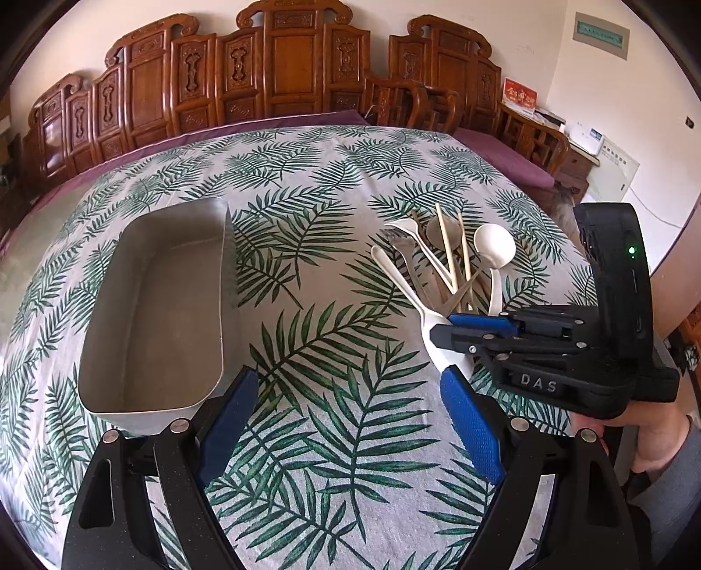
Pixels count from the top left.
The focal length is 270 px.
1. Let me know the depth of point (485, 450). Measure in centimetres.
Approximately 7 cm
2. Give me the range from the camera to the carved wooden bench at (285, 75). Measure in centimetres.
Approximately 86 cm
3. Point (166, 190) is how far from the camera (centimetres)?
Approximately 34 cm
